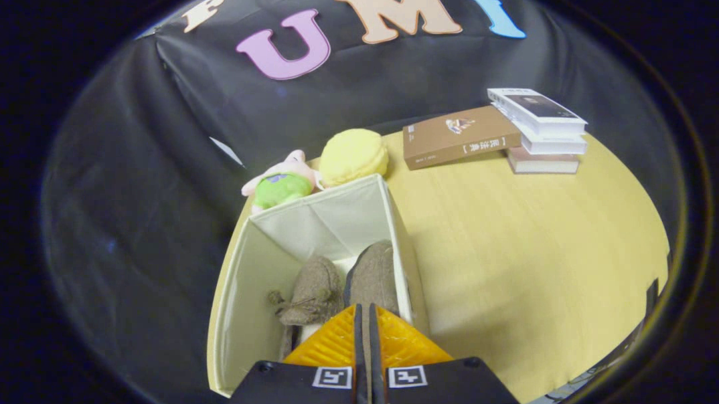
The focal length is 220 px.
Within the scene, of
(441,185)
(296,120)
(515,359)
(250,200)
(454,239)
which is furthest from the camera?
(296,120)

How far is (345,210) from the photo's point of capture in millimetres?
276

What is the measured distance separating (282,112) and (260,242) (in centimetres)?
66.0

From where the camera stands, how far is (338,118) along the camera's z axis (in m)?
0.762

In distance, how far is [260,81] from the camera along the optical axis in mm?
639

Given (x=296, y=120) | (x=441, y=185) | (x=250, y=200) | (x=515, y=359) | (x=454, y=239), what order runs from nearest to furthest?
1. (x=515, y=359)
2. (x=454, y=239)
3. (x=441, y=185)
4. (x=250, y=200)
5. (x=296, y=120)

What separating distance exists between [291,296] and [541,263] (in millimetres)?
404

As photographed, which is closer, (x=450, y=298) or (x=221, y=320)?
(x=221, y=320)

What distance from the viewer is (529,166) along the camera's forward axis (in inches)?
13.80

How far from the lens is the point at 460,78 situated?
1.968 feet

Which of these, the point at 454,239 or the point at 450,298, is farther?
the point at 454,239

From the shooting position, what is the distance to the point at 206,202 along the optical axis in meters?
0.643

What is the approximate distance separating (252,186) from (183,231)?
0.286 metres

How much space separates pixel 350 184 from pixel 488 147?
339 mm

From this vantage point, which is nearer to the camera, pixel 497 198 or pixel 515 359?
pixel 515 359

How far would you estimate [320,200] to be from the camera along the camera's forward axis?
0.875 ft

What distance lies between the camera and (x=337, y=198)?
10.34 inches

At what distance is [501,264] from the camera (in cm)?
27.4

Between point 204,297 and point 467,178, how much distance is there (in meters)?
0.781

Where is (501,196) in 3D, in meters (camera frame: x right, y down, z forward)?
(0.268, -0.020, 0.355)

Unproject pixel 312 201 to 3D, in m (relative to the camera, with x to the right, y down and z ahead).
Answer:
(-0.058, -0.001, 0.268)

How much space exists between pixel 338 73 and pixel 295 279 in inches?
28.45

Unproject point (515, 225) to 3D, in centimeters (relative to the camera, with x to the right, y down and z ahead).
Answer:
(26.7, 3.9, 30.7)
